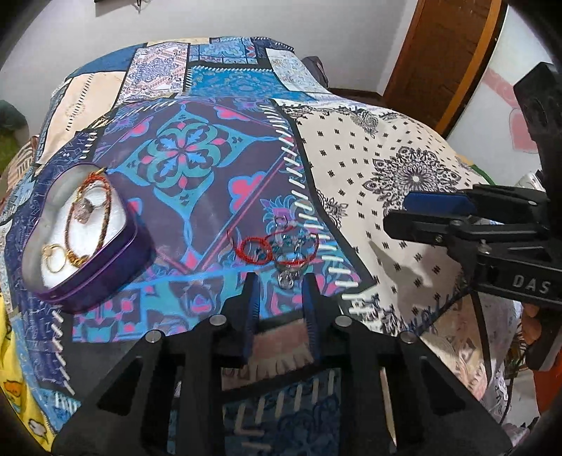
1. how far away is the point at (126,252) from the camera in this shot
I need it in cm.
9.3 cm
2. how far away is the point at (410,131) from the camera in this shot
I need it in cm.
21.4 cm
3. how far away is the point at (320,205) from the camera in this shot
I need it in cm.
17.1 cm
4. how far away is the point at (296,362) from the camera in this shot
I need it in cm.
9.6 cm
